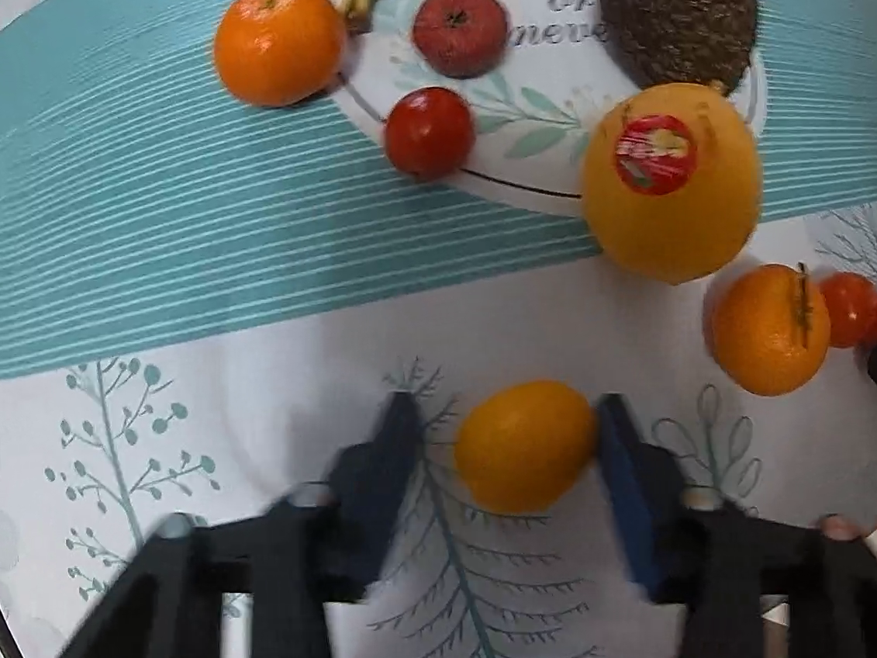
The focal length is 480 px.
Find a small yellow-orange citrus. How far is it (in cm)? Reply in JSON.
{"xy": [525, 445], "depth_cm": 10.5}
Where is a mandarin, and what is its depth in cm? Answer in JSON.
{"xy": [277, 41], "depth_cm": 11.7}
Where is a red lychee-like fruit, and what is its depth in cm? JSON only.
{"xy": [460, 29], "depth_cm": 13.5}
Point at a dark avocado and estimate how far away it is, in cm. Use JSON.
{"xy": [681, 5], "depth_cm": 12.4}
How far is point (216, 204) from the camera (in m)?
0.134
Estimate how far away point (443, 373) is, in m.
0.132
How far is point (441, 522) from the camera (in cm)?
12.1
